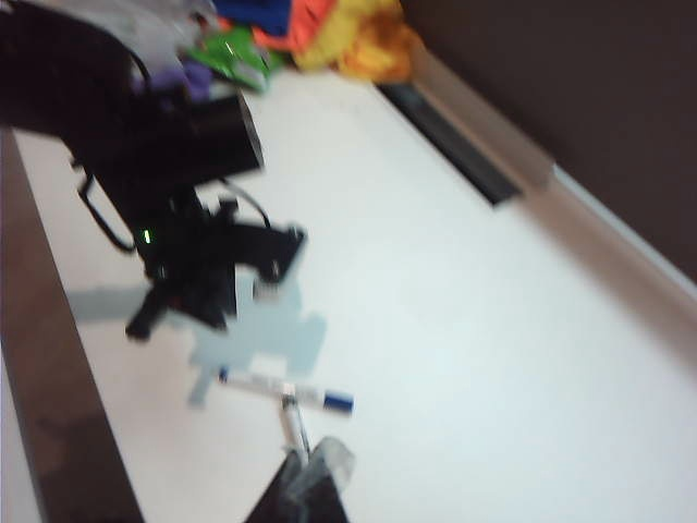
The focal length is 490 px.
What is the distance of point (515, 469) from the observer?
506 millimetres

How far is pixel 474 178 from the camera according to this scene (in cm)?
76.9

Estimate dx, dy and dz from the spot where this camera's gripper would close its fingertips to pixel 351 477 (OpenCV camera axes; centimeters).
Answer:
(0.5, 17.5, 38.8)

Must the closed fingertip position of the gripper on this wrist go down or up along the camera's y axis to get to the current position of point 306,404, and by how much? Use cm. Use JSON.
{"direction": "down", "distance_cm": 11.5}

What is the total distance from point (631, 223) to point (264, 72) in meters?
0.610

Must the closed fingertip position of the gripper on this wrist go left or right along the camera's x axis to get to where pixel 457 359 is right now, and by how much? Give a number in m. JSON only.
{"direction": "right", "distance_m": 0.128}

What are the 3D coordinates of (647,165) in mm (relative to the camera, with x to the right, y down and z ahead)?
(376, -122, 640)

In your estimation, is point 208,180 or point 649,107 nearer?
point 208,180

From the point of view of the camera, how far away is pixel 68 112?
0.293 m

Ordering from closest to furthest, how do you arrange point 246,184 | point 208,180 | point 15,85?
point 15,85 < point 208,180 < point 246,184

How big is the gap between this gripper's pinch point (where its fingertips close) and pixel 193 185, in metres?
0.292

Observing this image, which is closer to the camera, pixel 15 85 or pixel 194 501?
pixel 15 85

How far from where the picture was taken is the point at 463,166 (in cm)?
78.5

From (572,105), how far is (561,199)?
0.460 feet

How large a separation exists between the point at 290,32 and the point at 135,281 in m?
0.520

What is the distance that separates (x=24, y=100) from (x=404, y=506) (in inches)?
17.47

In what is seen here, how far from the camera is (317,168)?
74.3 centimetres

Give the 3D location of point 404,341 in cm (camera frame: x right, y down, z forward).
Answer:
(5.8, 9.6, 58.0)

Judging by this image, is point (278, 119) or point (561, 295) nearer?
point (561, 295)

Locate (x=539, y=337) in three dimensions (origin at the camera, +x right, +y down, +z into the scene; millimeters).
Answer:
(225, 94, 604)

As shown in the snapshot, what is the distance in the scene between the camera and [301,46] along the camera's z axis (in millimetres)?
868

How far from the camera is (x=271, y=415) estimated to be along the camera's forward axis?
0.510 m

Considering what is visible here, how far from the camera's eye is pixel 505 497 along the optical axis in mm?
488

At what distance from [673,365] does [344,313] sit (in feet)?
1.319

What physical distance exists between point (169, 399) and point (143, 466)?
2.62 inches

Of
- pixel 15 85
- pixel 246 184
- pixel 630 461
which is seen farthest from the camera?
pixel 246 184

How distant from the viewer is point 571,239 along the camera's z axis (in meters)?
0.712
